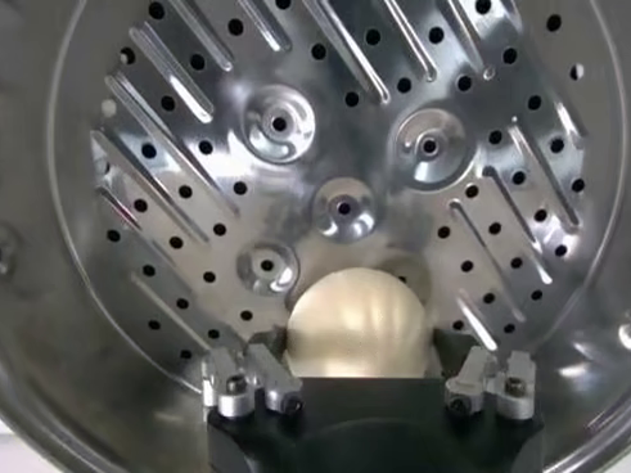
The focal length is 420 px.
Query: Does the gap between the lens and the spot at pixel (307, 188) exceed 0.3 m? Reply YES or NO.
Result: NO
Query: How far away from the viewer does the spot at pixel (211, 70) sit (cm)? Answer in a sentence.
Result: In camera coordinates, the spot at pixel (211, 70) has a depth of 18.8 cm.
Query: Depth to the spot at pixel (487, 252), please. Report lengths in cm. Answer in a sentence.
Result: The spot at pixel (487, 252) sits 21.8 cm from the camera.
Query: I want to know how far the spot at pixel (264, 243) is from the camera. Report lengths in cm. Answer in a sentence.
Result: Looking through the camera, the spot at pixel (264, 243) is about 21.8 cm away.
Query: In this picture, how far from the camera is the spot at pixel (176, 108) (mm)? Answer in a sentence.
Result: Relative to the camera, the spot at pixel (176, 108) sits at a depth of 195 mm.
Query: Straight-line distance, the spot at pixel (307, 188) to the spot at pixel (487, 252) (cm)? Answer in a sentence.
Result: Taking depth into account, the spot at pixel (307, 188) and the spot at pixel (487, 252) are 10.1 cm apart.
